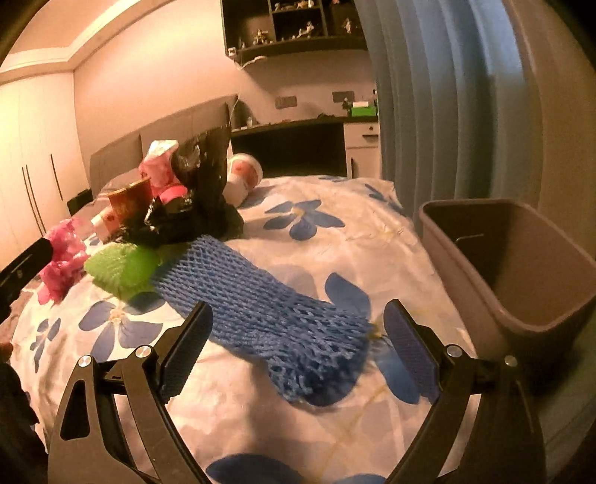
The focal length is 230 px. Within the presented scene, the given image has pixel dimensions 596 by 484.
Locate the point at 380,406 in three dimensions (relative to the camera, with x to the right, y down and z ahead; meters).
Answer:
(0.046, 0.089, 0.097)

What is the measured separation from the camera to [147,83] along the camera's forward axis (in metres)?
1.396

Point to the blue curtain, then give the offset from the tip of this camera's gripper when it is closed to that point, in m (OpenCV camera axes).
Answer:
[428, 93], offset (0.418, -0.516, 0.398)

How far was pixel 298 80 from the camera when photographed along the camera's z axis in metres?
1.461

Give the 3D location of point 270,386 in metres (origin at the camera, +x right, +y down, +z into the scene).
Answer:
(-0.015, 0.079, 0.110)

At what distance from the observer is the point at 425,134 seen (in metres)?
0.635

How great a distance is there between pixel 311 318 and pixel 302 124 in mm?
1280

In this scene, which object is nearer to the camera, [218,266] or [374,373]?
[374,373]

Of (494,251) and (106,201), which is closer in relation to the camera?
(494,251)

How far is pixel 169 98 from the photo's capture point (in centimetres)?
149.6

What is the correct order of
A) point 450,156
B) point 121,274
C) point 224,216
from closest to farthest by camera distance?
1. point 121,274
2. point 224,216
3. point 450,156

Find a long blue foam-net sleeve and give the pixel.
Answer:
(261,302)

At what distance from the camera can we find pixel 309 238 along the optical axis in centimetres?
22.9

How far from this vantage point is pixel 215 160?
20.0 centimetres

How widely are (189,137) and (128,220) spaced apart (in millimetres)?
1640

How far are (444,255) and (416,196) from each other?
72.0cm

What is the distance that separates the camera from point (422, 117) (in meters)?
0.614

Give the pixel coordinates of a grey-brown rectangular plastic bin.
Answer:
(522, 261)

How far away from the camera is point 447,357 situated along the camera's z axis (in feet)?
0.202

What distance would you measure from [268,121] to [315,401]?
1886 mm
